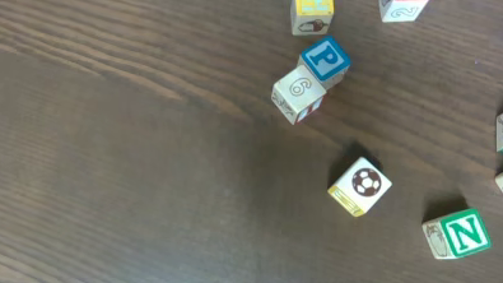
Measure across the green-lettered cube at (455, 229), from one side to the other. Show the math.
Actual size ≈ 3.1 cm
Edge pixels: (450, 214), (464, 256)
Size in pixels = √((464 − 450)² + (256 − 214)²) = 44 px
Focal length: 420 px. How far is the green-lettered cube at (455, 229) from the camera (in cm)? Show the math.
Distance from the camera = focal length × actual size / size in pixels = 420 × 3.1 / 44 = 29.6 cm
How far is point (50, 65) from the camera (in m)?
0.36
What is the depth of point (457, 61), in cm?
34.9
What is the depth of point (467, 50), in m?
0.35
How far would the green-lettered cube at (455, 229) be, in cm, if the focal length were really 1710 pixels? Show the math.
Distance from the camera = focal length × actual size / size in pixels = 1710 × 3.1 / 44 = 120.5 cm
